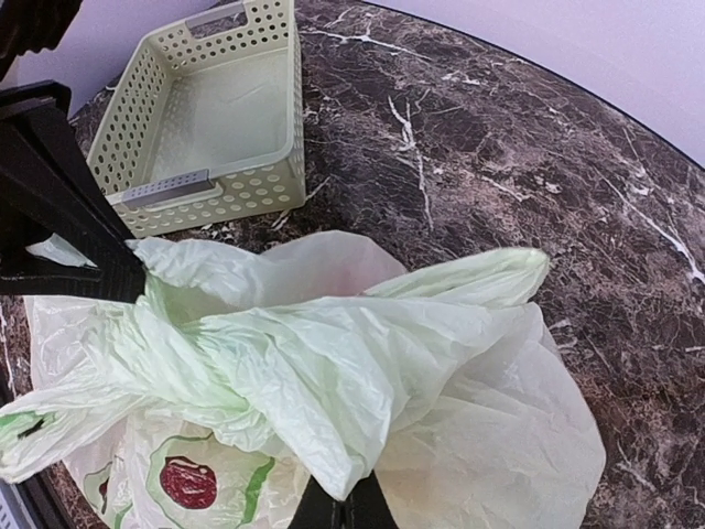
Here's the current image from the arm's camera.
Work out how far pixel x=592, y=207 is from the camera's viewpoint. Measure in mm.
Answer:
approximately 291 mm
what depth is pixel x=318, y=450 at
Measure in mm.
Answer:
approximately 71 mm
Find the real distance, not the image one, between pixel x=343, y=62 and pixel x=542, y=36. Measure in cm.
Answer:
approximately 25.6 cm
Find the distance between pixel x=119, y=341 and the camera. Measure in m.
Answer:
approximately 0.107 m
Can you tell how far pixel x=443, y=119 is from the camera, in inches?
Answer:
approximately 14.0 in
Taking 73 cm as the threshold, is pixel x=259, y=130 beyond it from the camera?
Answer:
no
